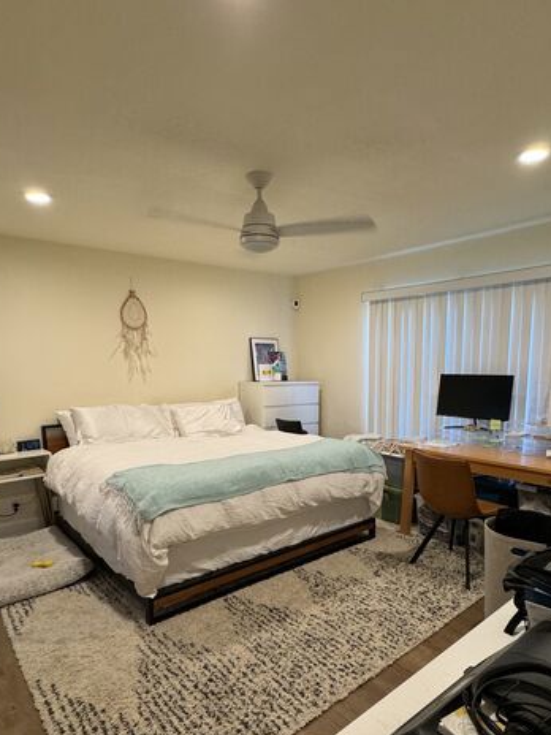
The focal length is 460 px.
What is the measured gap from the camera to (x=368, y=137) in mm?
2248

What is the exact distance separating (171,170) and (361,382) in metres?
2.95

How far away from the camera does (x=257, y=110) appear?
2011mm

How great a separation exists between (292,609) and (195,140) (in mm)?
2386

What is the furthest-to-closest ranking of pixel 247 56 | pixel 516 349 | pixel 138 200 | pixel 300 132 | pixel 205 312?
1. pixel 205 312
2. pixel 516 349
3. pixel 138 200
4. pixel 300 132
5. pixel 247 56

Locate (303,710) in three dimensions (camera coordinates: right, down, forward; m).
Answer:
(0.11, 1.37, 1.67)

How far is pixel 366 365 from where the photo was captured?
481 centimetres

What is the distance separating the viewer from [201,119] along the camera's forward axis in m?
2.08

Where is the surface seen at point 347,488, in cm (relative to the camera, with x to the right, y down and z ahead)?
(49, 85, 308)

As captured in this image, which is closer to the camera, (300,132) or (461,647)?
(461,647)

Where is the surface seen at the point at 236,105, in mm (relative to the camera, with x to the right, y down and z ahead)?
(-151, -995, 1977)

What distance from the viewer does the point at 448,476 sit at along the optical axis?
9.00 ft

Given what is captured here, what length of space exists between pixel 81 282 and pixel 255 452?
2148mm

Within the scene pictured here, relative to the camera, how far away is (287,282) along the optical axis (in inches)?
218

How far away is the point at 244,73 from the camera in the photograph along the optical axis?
1.78 meters

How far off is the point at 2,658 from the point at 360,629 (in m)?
1.75

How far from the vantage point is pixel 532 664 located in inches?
24.3

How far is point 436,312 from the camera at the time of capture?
13.8 feet

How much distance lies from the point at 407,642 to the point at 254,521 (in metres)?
1.02

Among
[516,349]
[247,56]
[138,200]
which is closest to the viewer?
[247,56]

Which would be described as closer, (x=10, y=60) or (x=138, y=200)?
(x=10, y=60)

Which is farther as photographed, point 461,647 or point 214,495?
point 214,495

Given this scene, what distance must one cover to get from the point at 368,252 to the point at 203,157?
233 centimetres
